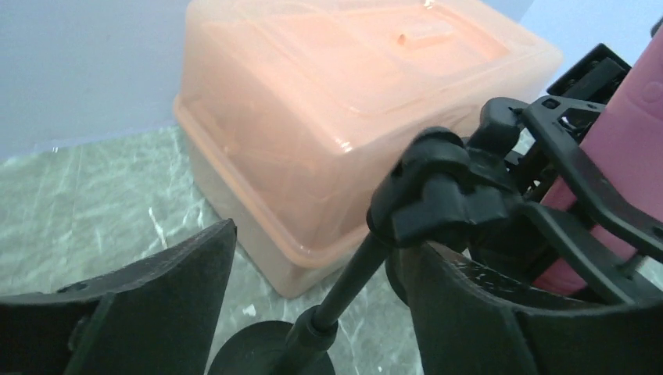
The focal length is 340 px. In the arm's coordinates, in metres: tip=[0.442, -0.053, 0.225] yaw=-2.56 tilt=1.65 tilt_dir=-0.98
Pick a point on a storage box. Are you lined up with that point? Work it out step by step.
Storage box: at (313, 94)
Going straight down, the gripper lands at: (271, 360)
Error right in the image ≈ -0.007 m, after correcting for the viewing angle (in raw pixels, the point is right of the landing spot)
Error up in the image ≈ 0.098 m
Image right, in the arm's axes = (cos(yaw), sin(yaw)) = (cos(-2.56), sin(-2.56)) = (-0.836, -0.549)
Image up, in the arm's axes = (-sin(yaw), cos(yaw)) = (0.549, -0.836)
Move = error right × image right + error up × image up = -0.007 × (-0.836, -0.549) + 0.098 × (0.549, -0.836) = (0.060, -0.078) m
Target = tip + move = (0.442, -0.053) + (0.060, -0.078) = (0.502, -0.131) m
Distance to move = √(0.060² + (-0.078)²) = 0.098 m
Lined up (within 0.02 m)? 0.098 ≥ 0.02, so no
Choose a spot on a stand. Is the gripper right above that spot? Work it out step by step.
Stand: at (438, 196)
Going straight down, the gripper lands at: (271, 360)
Error right in the image ≈ 0.030 m
Error up in the image ≈ -0.016 m, after correcting for the viewing angle (in raw pixels, the point is above the landing spot)
Image right, in the arm's axes = (cos(yaw), sin(yaw)) = (cos(-2.56), sin(-2.56)) = (-0.836, -0.549)
Image up, in the arm's axes = (-sin(yaw), cos(yaw)) = (0.549, -0.836)
Move = error right × image right + error up × image up = 0.030 × (-0.836, -0.549) + (-0.016) × (0.549, -0.836) = (-0.034, -0.003) m
Target = tip + move = (0.442, -0.053) + (-0.034, -0.003) = (0.408, -0.056) m
Distance to move = √((-0.034)² + (-0.003)²) = 0.034 m
Lined up (within 0.02 m)? 0.034 ≥ 0.02, so no
